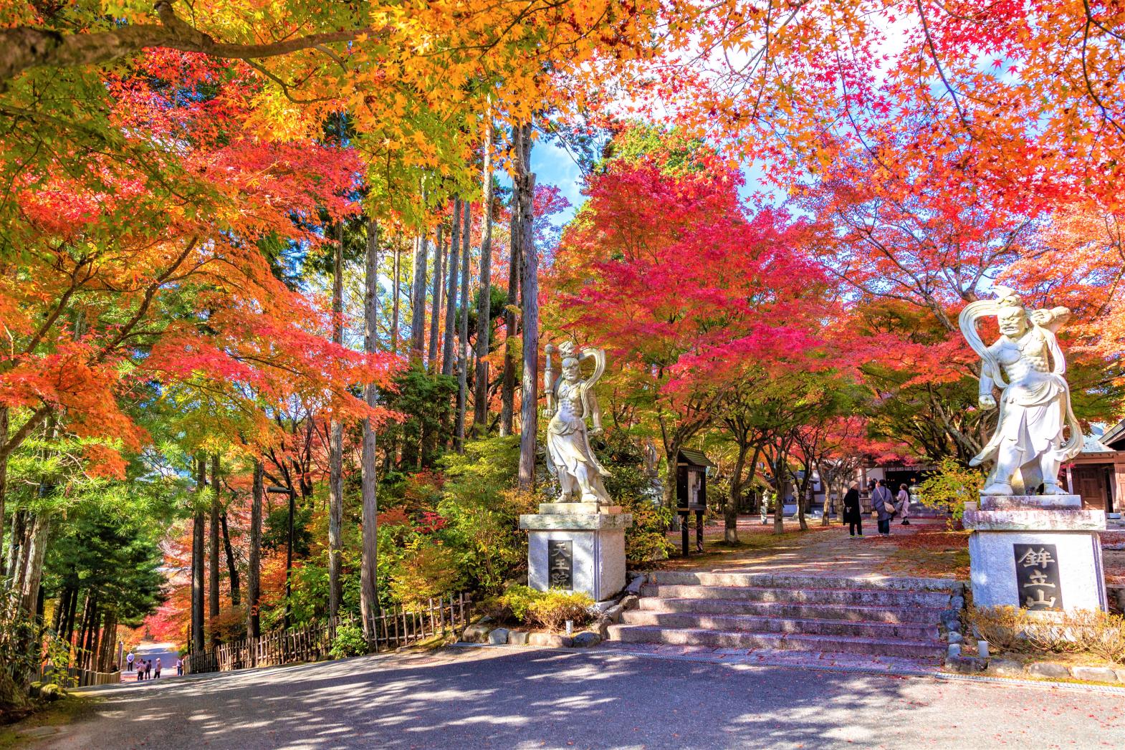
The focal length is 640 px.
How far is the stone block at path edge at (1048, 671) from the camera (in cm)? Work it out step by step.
Edge pixels: (1027, 669), (1069, 671)
Actual span ≈ 38.2 cm
Span in pixels = √((1069 − 1027)² + (671 − 669)²) = 42 px
Depth = focal length × actual span ÷ span in pixels = 640 × 38.2 ÷ 42 = 582.1 cm
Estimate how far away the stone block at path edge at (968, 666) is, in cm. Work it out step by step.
Edge pixels: (944, 664), (986, 665)
Actual span ≈ 40.4 cm
Span in pixels = √((986 − 944)² + (665 − 664)²) = 42 px
Depth = focal length × actual span ÷ span in pixels = 640 × 40.4 ÷ 42 = 615.6 cm
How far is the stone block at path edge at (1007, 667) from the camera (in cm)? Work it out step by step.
Edge pixels: (987, 666), (1023, 668)
Actual span ≈ 33.4 cm
Span in pixels = √((1023 − 987)² + (668 − 666)²) = 36 px
Depth = focal length × actual span ÷ span in pixels = 640 × 33.4 ÷ 36 = 593.8 cm
